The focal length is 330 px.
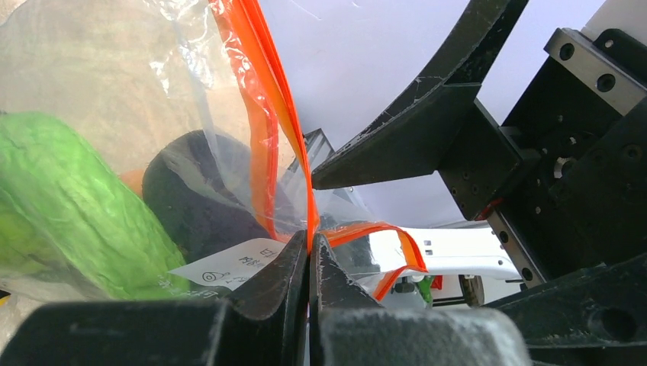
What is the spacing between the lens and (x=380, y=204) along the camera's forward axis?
2.306 ft

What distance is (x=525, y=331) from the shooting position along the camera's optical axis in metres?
0.10

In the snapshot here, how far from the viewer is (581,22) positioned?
422 millimetres

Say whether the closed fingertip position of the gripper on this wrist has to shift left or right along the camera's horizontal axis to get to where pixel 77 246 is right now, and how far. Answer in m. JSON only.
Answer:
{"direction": "left", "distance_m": 0.121}

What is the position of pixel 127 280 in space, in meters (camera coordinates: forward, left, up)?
(0.175, 0.108, -0.052)

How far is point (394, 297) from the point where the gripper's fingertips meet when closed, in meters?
0.63

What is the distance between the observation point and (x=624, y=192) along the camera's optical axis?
10.4 cm

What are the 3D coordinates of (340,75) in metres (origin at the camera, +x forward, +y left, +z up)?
(0.559, -0.022, 0.186)

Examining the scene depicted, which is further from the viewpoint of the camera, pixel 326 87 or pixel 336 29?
pixel 326 87

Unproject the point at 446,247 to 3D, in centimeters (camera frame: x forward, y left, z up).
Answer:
(36.5, -13.2, -7.0)

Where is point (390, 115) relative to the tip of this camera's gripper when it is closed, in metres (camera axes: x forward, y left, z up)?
(0.008, -0.037, 0.057)

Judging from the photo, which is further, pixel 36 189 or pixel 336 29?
pixel 336 29

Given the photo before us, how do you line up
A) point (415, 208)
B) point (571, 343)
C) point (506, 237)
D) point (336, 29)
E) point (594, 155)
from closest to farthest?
point (571, 343)
point (594, 155)
point (506, 237)
point (336, 29)
point (415, 208)

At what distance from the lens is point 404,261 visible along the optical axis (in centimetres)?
34.8

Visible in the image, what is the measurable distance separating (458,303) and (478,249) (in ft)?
6.43

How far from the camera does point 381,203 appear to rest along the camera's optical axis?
69.8 cm

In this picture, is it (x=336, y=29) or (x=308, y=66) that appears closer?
(x=336, y=29)

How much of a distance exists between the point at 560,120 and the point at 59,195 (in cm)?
23.5

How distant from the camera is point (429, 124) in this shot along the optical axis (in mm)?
158

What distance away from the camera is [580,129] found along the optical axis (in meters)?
0.13

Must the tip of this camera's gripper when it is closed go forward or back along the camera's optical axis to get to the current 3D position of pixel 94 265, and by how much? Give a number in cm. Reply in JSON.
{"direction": "forward", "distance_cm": 2.2}

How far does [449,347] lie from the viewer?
0.03m

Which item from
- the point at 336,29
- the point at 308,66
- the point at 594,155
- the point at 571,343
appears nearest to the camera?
the point at 571,343

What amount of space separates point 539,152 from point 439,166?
5.4cm

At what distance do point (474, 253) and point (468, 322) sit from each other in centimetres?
37.3

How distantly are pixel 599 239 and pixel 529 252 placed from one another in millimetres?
37
